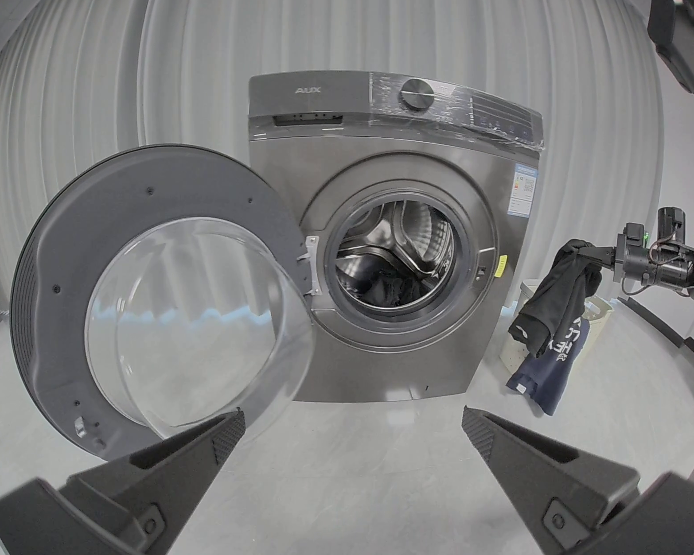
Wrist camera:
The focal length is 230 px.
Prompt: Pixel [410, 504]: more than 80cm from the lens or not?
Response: no

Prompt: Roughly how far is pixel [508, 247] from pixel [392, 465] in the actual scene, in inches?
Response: approximately 24.3in

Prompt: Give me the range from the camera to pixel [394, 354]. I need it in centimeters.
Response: approximately 56.9cm

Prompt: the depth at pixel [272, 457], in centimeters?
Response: approximately 48.9cm

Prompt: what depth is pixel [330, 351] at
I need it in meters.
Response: approximately 0.561m

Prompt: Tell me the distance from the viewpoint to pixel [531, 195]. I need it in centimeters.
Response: approximately 40.6cm

